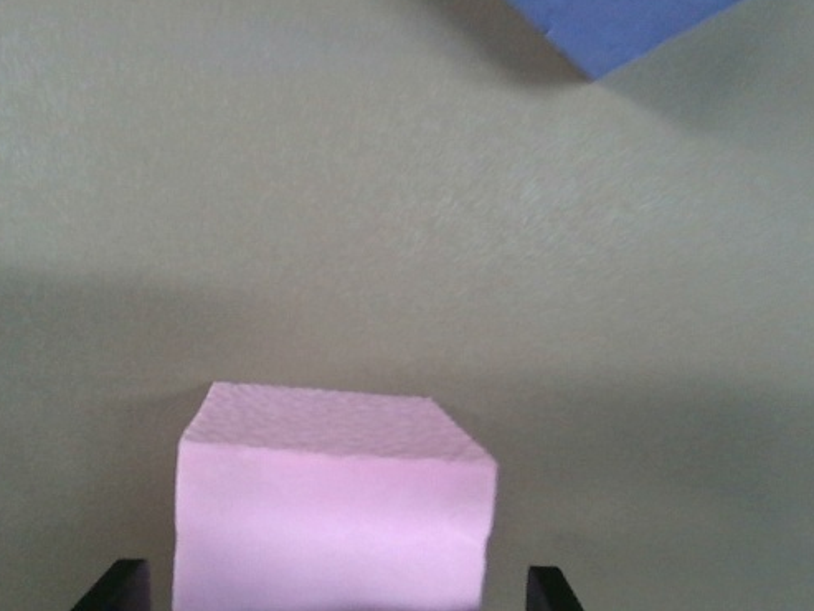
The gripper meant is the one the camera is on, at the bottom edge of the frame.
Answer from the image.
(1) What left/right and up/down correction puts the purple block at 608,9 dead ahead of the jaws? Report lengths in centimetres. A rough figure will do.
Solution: 6 to the right, 14 up
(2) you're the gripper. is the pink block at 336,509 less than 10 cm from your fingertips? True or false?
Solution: true
